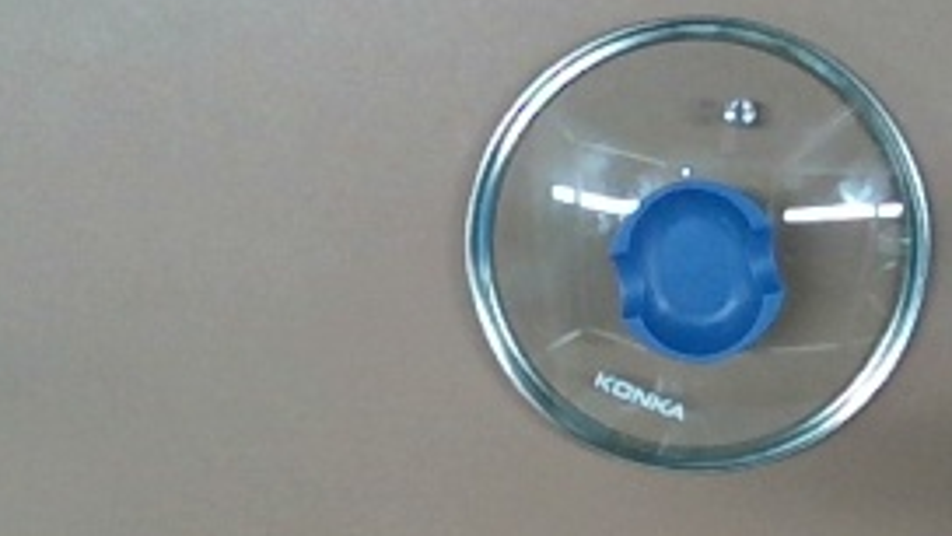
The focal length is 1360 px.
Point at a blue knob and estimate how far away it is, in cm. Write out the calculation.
Location: (694, 250)
Edge pixels: (679, 183), (715, 358)
Size in the image = √((715 - 679)² + (358 - 183)²) = 179 px
Actual size ≈ 6.0 cm
Distance from the camera = focal length · actual size / size in the image = 1360 · 6.0 / 179 = 45.6 cm
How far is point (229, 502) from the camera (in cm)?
53.8
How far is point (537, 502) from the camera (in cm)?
53.5
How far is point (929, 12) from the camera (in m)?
0.501
